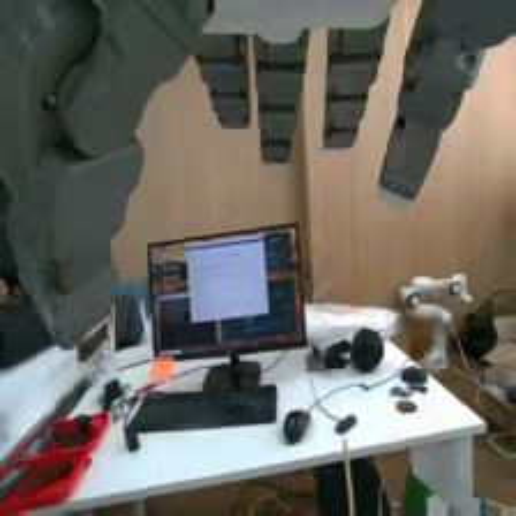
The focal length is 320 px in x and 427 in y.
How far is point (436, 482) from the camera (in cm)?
81.3
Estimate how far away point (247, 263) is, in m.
1.087
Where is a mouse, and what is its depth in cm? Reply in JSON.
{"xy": [296, 427], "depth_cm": 79.6}
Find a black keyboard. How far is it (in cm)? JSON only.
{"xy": [208, 408], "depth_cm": 94.1}
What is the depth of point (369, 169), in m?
2.532
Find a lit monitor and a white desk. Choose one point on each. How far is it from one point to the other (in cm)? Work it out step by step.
Lit monitor: pixel (229, 293), depth ≈ 109.0 cm
White desk: pixel (219, 461), depth ≈ 76.2 cm
Difference in the image plane ≈ 28.0 cm
Depth difference = 109.0 - 76.2 = 32.8 cm
Straight-line distance = √(difference in the image plane² + depth difference²) = √(28.0² + 32.8²) = 43.1 cm
